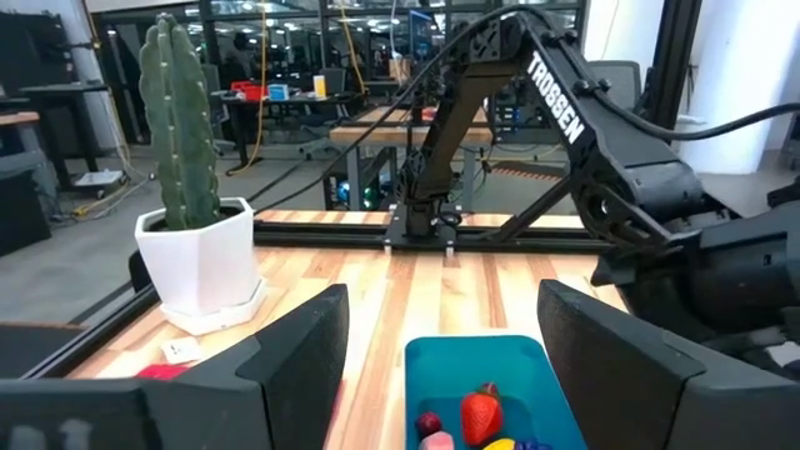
Across and up/down, how far is the red strawberry at (481, 410) from where the TCP is pointing, in inches? Round it. Number only. Use signs: + is right and up.
Answer: [+2, -8]
